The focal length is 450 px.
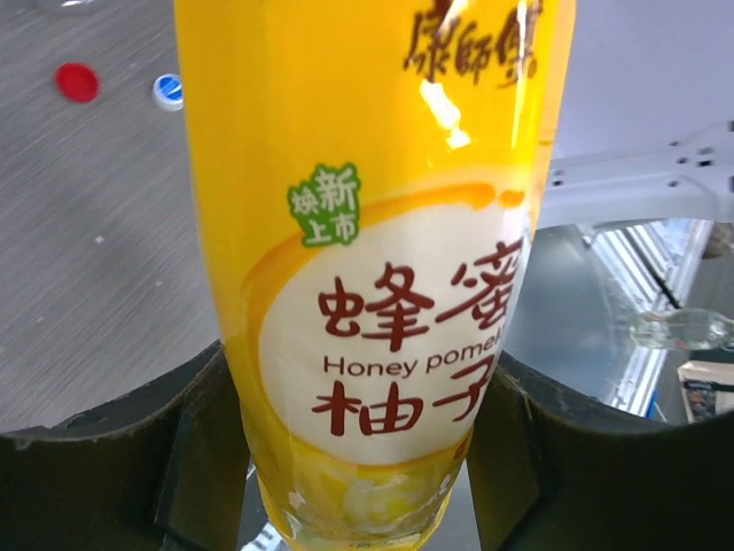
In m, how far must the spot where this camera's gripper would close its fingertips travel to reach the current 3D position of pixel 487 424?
0.06

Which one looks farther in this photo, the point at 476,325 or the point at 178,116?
the point at 178,116

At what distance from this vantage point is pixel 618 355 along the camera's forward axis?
2.521 feet

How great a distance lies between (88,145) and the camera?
1.311 feet

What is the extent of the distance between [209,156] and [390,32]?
0.101ft

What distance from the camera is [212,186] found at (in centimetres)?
6.7

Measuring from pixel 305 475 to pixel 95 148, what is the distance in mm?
415

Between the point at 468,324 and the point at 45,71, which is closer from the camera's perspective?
the point at 468,324

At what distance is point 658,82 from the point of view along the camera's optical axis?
57.8cm

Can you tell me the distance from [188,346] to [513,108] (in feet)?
1.37

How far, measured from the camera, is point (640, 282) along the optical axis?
831 mm

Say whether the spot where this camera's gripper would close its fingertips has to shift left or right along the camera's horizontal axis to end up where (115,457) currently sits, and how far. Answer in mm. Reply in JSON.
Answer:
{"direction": "left", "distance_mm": 30}

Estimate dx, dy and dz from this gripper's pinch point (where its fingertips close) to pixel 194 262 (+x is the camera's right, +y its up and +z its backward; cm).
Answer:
(-16.5, 3.3, -28.6)

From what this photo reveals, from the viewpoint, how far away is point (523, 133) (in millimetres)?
63

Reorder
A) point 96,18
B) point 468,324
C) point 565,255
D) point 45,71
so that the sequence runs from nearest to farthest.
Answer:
point 468,324 < point 45,71 < point 96,18 < point 565,255

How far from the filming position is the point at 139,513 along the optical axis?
0.07 m

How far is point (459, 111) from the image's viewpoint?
5.8 cm

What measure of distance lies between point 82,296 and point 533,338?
22.48 inches

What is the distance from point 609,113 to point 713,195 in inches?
15.26

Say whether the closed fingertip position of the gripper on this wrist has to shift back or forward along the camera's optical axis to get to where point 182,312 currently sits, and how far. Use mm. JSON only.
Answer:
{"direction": "forward", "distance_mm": 275}

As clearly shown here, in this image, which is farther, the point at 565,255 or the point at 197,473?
the point at 565,255

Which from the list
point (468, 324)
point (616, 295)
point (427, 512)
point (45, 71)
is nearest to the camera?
point (468, 324)

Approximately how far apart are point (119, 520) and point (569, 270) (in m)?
0.76

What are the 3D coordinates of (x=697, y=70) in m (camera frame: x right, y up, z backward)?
(0.404, 0.254, -0.546)

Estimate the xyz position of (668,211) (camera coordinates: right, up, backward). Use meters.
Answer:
(0.230, 0.051, -0.342)

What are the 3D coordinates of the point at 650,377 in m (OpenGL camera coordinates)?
(0.512, -0.179, -0.809)

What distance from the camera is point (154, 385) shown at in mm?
93
